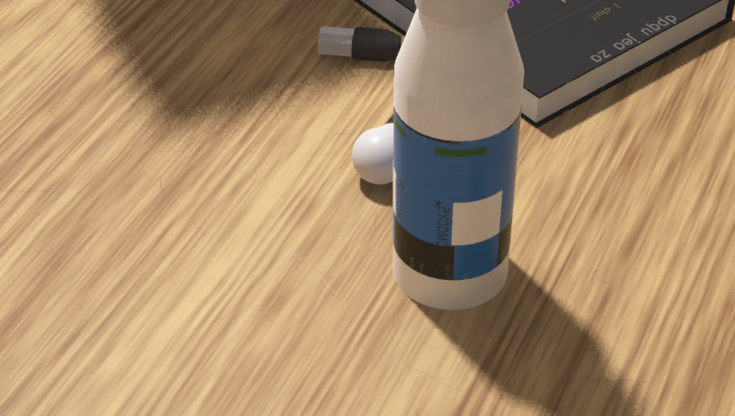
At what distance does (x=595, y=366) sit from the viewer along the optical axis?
49.4 centimetres

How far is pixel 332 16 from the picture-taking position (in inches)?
25.59

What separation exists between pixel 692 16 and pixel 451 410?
0.239 meters

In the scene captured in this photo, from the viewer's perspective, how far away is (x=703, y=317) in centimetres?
51.0

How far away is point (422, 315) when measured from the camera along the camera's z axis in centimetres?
51.2

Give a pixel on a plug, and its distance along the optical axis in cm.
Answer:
[360, 42], 61.7 cm

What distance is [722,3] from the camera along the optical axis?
637 mm

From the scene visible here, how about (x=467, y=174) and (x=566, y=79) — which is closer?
(x=467, y=174)

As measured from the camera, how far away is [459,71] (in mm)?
447

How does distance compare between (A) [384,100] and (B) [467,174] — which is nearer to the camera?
(B) [467,174]

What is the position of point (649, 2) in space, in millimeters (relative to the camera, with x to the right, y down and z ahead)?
(123, -90, 628)

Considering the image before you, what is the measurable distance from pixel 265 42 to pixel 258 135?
0.212 ft

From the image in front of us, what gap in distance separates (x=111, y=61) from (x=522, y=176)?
190 millimetres

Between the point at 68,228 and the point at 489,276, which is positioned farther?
the point at 68,228

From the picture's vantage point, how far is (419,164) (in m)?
0.473

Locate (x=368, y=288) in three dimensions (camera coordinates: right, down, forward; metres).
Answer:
(0.000, 0.029, 0.522)

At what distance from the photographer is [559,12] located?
62.3 cm

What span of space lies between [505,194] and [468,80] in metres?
0.055
